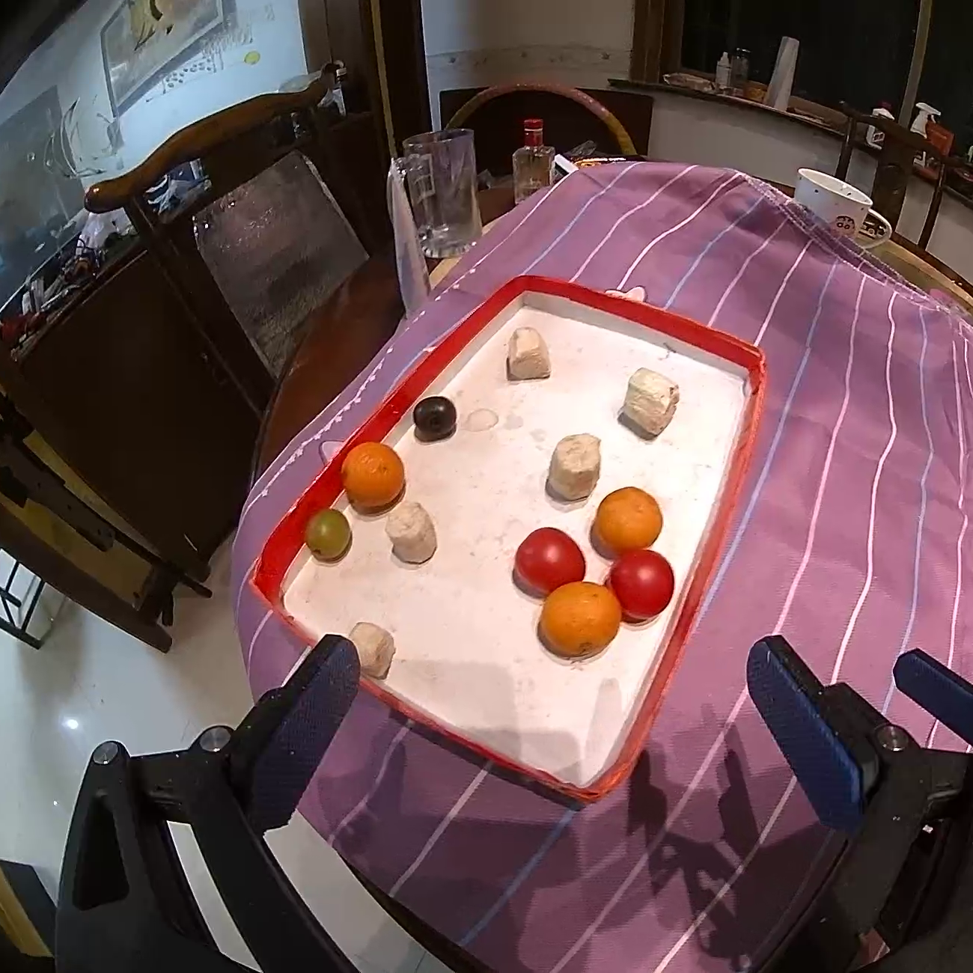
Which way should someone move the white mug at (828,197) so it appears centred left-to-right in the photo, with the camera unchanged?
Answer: left
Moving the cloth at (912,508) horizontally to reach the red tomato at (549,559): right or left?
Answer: left
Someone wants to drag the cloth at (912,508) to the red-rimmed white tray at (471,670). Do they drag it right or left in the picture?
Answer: left
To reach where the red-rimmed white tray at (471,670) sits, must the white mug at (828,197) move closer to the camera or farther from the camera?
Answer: closer
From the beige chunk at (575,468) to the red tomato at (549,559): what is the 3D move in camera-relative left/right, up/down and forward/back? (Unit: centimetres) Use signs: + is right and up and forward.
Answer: (-1.3, -4.4, -2.0)
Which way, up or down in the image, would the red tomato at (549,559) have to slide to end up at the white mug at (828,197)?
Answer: up
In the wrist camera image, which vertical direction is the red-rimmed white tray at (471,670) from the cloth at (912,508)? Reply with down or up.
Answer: down
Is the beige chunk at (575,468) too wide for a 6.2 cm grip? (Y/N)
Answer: N
